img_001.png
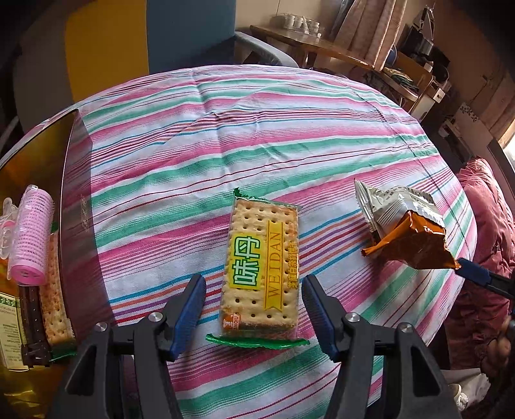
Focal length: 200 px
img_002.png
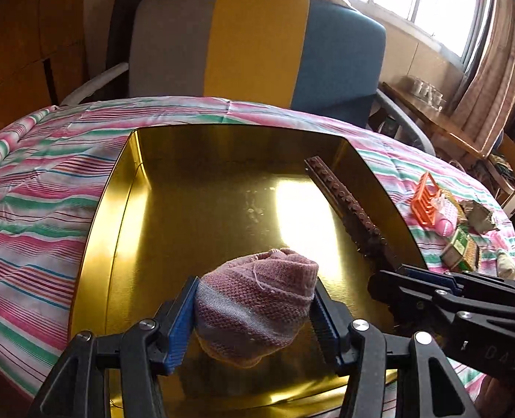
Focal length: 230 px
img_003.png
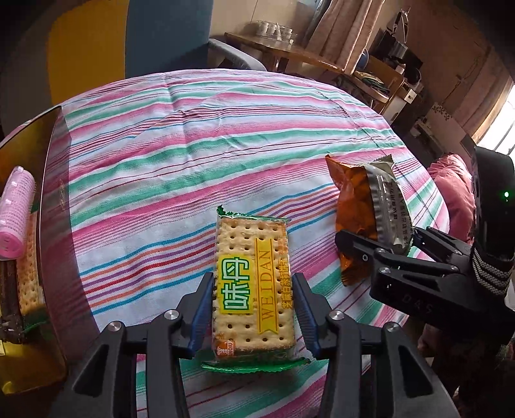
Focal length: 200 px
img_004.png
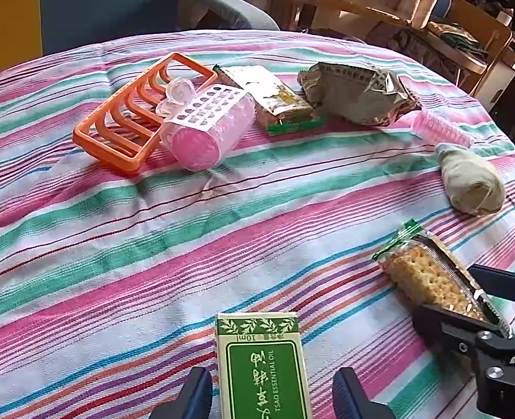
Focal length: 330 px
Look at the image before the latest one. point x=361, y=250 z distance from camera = 0.13 metres
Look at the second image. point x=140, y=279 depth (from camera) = 0.17 metres
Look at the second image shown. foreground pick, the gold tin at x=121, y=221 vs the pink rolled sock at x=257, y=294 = The pink rolled sock
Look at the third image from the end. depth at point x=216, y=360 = 0.13 metres
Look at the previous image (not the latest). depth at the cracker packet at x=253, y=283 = 0.11 metres
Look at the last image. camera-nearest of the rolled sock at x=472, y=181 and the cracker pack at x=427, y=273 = The cracker pack
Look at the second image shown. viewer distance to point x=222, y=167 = 0.27 metres
